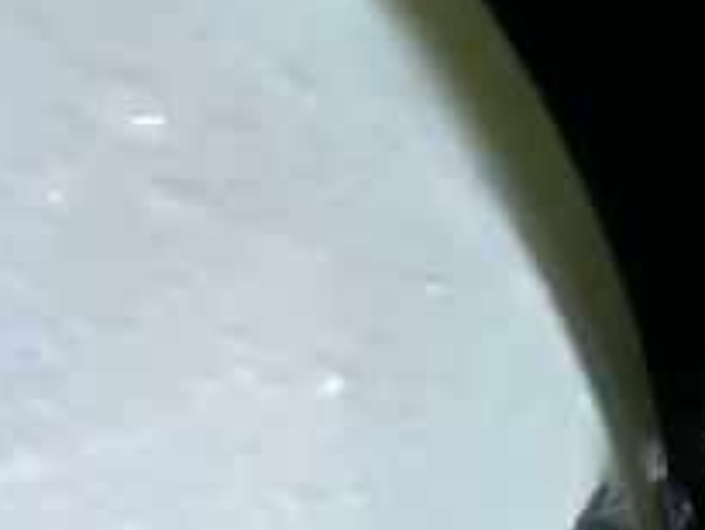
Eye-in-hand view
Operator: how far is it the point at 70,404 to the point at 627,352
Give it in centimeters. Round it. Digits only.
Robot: 7
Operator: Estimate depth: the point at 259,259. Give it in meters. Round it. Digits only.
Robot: 0.11
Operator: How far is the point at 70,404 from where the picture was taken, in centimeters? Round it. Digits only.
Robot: 14
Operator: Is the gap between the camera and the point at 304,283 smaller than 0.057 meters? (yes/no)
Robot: No
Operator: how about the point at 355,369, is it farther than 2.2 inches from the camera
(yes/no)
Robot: Yes
